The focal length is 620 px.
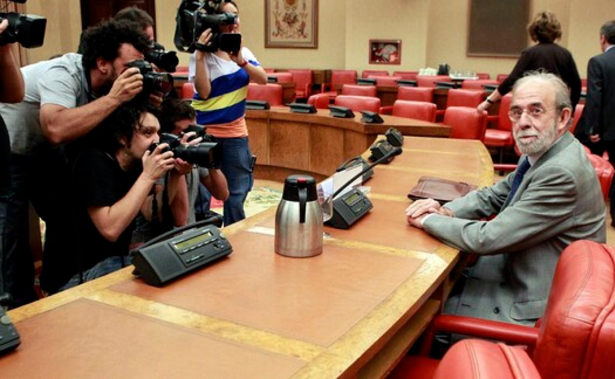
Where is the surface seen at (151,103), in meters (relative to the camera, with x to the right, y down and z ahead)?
(-0.57, -0.31, 2.26)

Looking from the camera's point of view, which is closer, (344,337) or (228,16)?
(344,337)

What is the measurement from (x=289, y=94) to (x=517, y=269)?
592cm

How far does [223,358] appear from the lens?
113 centimetres

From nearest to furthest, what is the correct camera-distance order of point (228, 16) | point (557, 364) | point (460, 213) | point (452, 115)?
point (557, 364) → point (460, 213) → point (228, 16) → point (452, 115)

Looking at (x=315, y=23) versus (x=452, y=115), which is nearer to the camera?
(x=452, y=115)

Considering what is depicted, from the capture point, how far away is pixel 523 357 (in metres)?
0.89

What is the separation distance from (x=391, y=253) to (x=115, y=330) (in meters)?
0.82

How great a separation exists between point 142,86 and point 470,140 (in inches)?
92.6

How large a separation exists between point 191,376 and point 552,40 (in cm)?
417

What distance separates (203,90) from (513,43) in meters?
8.14

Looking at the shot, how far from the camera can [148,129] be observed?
207 cm

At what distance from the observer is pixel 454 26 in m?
10.7

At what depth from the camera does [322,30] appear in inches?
448

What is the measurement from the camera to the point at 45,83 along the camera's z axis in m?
2.18

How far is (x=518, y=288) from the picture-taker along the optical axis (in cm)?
192

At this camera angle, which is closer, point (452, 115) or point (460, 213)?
point (460, 213)

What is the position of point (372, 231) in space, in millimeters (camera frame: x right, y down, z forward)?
(208, 133, 1974)

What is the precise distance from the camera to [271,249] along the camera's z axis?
5.79 feet

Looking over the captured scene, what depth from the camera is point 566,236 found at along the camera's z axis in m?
1.88

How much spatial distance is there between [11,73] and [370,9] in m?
9.14

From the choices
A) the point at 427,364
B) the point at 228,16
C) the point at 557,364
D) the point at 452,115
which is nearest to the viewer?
the point at 557,364

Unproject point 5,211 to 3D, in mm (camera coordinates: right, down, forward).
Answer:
(-1051, 78, 2156)
